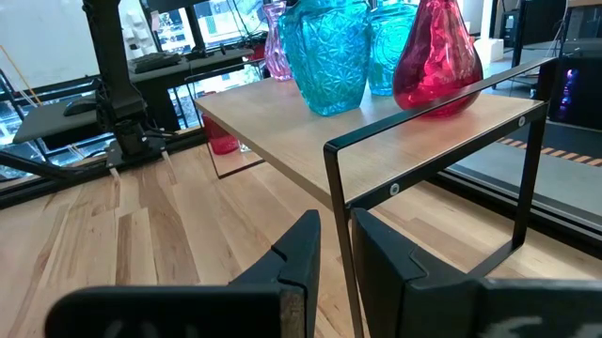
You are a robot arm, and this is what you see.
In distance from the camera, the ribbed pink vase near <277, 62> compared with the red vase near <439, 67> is farther.
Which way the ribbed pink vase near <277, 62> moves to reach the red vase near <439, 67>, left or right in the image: right.
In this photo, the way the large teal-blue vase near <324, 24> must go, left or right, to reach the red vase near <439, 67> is right.
